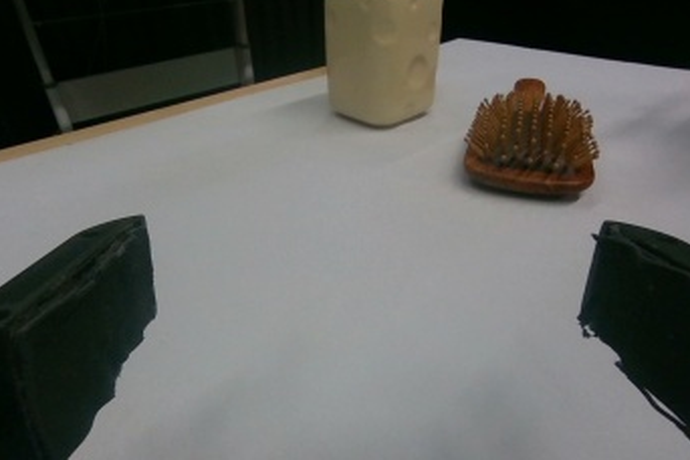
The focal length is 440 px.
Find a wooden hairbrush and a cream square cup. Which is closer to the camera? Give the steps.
Wooden hairbrush: pixel (533, 152), depth ≈ 28.5 cm
Cream square cup: pixel (382, 15), depth ≈ 34.4 cm
Depths: 28.5 < 34.4
Closer to the camera: wooden hairbrush
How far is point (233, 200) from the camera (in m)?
0.302
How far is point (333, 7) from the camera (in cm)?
37.0
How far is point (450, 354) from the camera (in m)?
0.185
